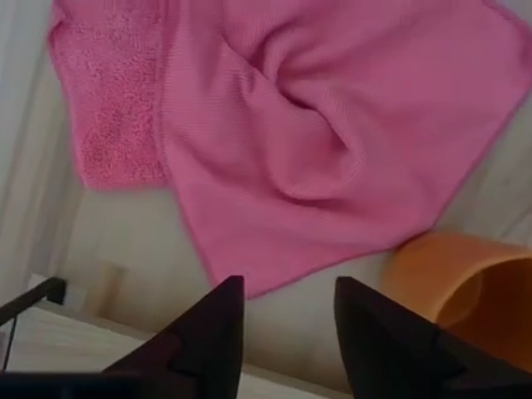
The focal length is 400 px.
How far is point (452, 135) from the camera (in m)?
0.259
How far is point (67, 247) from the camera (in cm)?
28.4
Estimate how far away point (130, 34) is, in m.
0.250
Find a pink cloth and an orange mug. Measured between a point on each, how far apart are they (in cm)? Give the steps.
Pink cloth: at (314, 111), depth ~ 24.3 cm
Orange mug: at (502, 293), depth ~ 25.2 cm
Gap across the image ~ 16.4 cm
Depth gap = 25.2 - 24.3 = 0.9 cm
Straight-line distance = sqrt(gap across the image**2 + depth gap**2) = sqrt(16.4**2 + 0.9**2) = 16.4 cm
